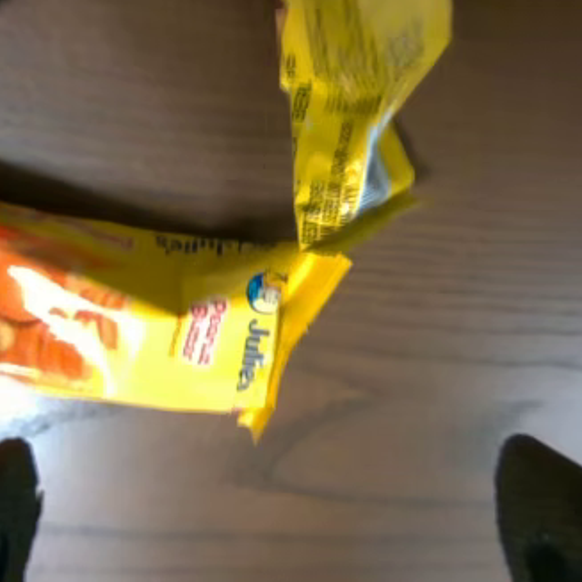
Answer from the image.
Operator: If the yellow-orange snack packet at <104, 310> and the yellow packet at <367, 16> swapped places, which way would the yellow packet at <367, 16> have to move across the image, right or left?
Robot: Left
Operator: If this photo were flipped left to right, would the yellow-orange snack packet at <104, 310> appear to the left or right of the yellow packet at <367, 16>?
Robot: Right
Operator: Sweeping your gaze up the frame from its lower edge, which would you notice first, the yellow packet at <367, 16> or the yellow-orange snack packet at <104, 310>?
Robot: The yellow-orange snack packet
